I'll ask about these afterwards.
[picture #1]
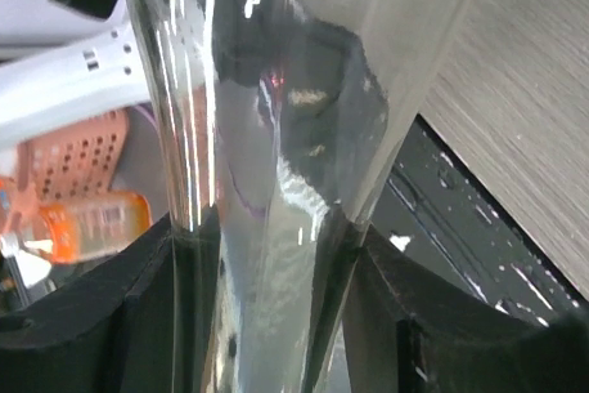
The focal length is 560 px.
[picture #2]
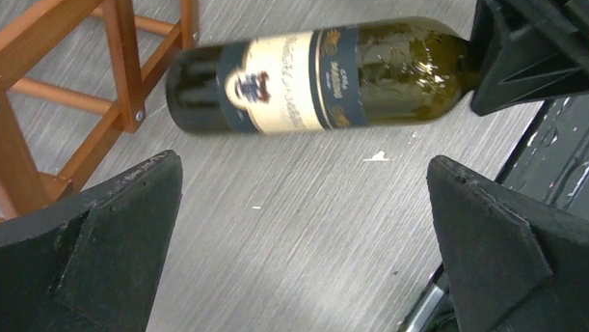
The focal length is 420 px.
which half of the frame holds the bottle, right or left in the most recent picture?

right

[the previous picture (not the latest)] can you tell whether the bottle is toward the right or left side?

left

